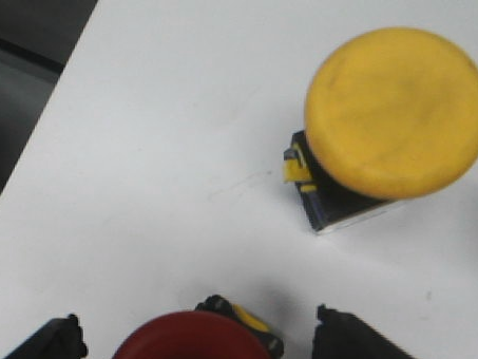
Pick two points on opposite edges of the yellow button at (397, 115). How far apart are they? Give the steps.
Actual size: about 4.0 cm
Endpoints: (397, 27), (397, 197)
Apparent size = 197 - 27 = 170 px
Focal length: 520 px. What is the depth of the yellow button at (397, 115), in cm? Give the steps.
Distance = focal length * actual size / apparent size = 520 * 4.0 / 170 = 12.2 cm
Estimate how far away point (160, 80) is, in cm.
19.9
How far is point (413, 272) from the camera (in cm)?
17.7
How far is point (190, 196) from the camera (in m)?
0.189
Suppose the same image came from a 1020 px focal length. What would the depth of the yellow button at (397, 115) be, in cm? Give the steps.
Distance = focal length * actual size / apparent size = 1020 * 4.0 / 170 = 24.0 cm
